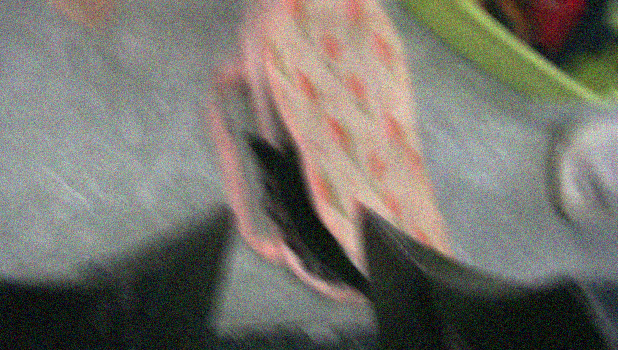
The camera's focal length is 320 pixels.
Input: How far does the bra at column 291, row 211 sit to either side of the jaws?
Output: left 0.8 centimetres
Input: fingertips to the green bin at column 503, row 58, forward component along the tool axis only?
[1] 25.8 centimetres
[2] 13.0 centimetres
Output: [1]
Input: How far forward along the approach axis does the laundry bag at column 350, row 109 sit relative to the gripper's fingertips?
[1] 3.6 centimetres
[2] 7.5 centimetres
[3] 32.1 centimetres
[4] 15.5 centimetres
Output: [4]
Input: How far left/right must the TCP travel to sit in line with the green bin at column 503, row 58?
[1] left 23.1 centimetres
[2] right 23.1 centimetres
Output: [2]
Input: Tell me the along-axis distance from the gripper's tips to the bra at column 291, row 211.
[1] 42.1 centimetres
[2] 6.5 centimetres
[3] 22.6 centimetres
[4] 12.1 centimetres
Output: [2]
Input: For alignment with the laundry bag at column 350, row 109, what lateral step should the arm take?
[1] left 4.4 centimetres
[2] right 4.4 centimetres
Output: [2]
